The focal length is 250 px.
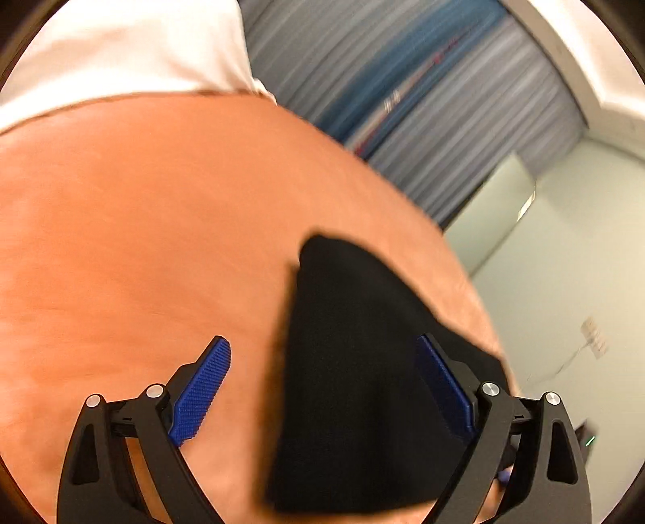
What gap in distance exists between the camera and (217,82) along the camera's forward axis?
55.4 centimetres

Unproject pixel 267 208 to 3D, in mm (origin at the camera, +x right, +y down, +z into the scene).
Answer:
(-62, -68, 269)

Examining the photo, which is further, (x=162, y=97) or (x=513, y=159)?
(x=513, y=159)

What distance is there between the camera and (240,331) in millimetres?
147

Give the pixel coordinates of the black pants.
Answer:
[355,371]

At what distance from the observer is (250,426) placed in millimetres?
109

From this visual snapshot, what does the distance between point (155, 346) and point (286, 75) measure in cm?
180.0

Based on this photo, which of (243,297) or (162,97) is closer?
(243,297)

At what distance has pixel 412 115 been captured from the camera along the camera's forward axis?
4.436 ft

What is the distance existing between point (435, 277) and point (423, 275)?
0.08m

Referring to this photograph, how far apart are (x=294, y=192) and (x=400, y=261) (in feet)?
0.72

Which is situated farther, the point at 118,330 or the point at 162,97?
the point at 162,97

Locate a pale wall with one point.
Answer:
[564, 282]

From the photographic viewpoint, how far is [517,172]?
1.58 meters

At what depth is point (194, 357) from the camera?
0.12m

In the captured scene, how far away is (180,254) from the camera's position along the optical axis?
15.4 centimetres

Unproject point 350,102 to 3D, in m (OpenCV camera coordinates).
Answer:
(0.172, -1.089, 1.365)

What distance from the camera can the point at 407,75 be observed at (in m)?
1.21

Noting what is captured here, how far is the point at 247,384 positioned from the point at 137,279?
3.58 inches

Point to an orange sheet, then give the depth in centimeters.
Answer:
(141, 242), 13.6 centimeters
